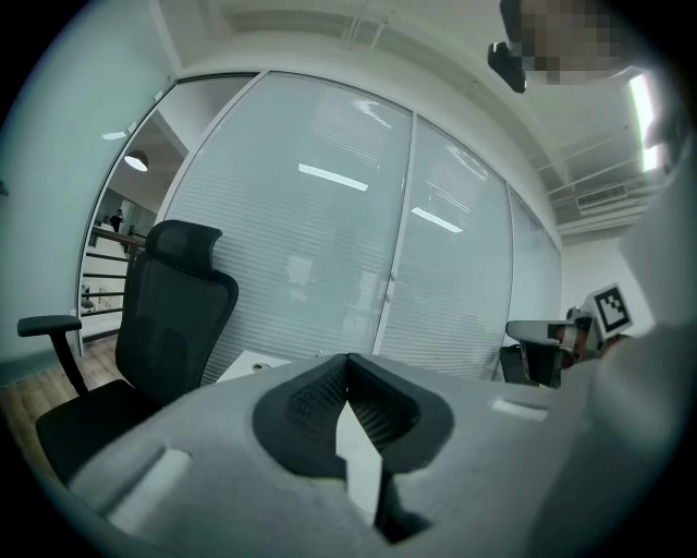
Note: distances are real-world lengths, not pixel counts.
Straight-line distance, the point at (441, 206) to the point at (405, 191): 248 mm.
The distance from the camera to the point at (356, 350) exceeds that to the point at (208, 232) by 223 mm.
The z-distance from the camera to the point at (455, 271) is 821 mm.
